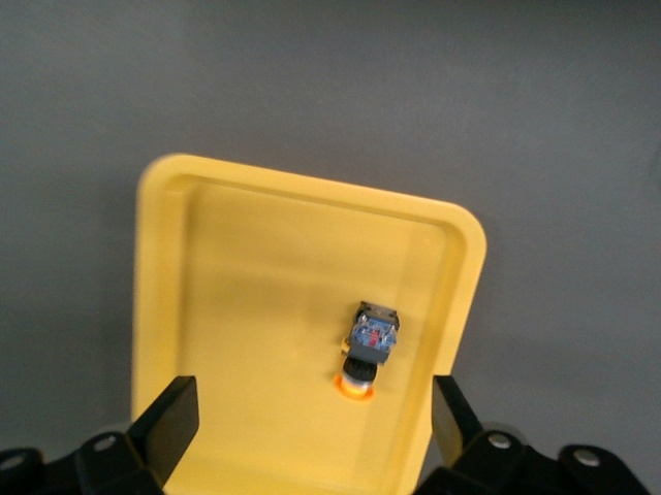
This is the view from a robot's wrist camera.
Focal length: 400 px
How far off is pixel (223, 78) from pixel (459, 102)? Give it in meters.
Straight line: 0.179 m.
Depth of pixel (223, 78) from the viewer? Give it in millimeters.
About 303 mm from the camera.
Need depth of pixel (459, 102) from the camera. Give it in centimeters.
I'd estimate 29.6 cm.
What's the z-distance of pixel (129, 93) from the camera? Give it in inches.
Its depth is about 12.2 in.
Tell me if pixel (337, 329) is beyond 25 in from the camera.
No
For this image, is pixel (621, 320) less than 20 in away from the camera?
Yes
